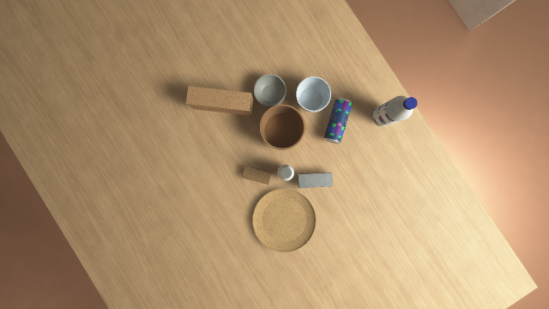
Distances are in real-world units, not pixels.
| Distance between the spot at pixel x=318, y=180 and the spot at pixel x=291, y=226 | 17 centimetres |
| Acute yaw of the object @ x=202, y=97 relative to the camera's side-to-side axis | 7° |
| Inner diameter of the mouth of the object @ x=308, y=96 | 10 centimetres |
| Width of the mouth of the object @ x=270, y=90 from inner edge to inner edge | 9 centimetres |
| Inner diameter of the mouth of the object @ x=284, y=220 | 19 centimetres |
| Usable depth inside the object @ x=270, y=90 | 4 centimetres |
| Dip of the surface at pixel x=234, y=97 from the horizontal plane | 0° |
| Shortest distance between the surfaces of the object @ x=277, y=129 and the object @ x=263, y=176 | 7 centimetres |
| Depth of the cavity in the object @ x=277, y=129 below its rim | 8 centimetres |
